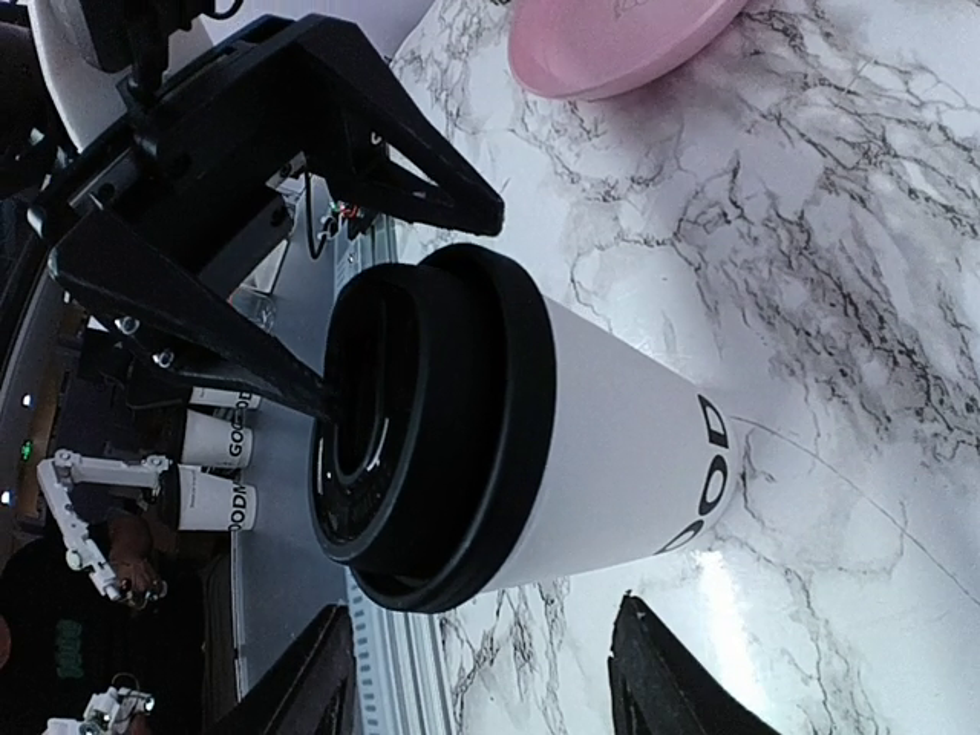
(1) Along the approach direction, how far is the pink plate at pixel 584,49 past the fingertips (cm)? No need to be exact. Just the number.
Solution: 27
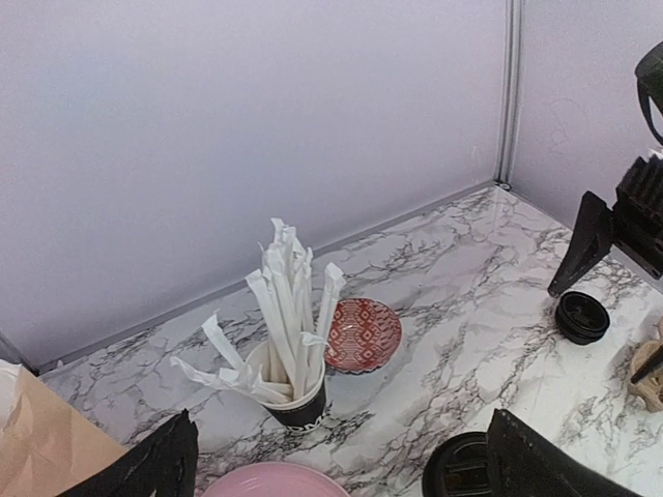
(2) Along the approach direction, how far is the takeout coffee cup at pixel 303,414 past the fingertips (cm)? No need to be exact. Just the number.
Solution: 18
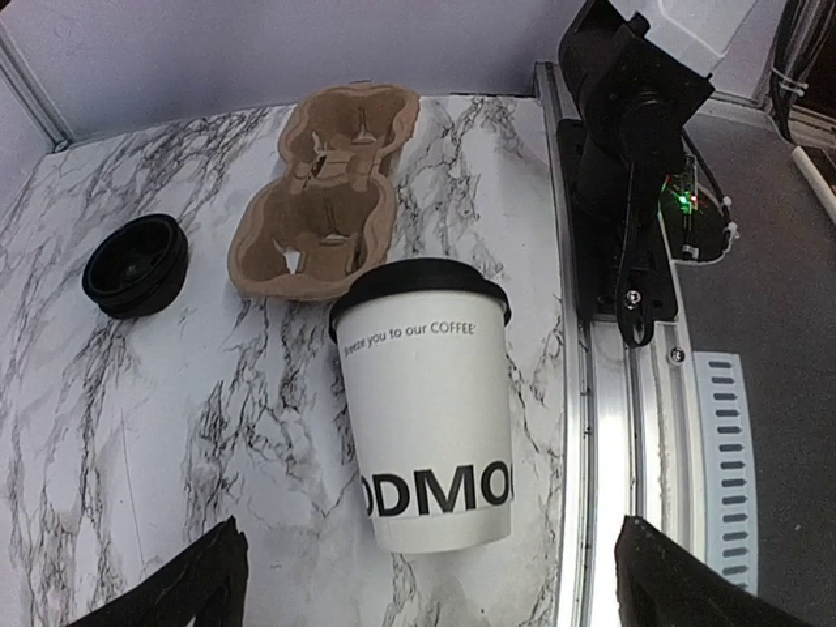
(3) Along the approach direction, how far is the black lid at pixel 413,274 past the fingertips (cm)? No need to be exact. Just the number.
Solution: 11
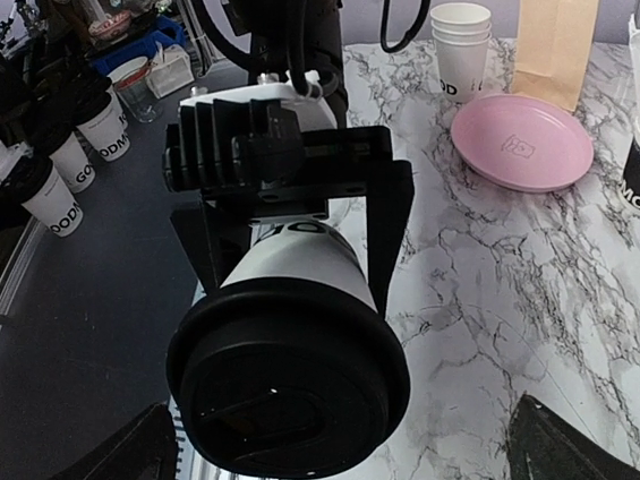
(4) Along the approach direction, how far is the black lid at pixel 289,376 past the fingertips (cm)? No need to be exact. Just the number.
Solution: 2
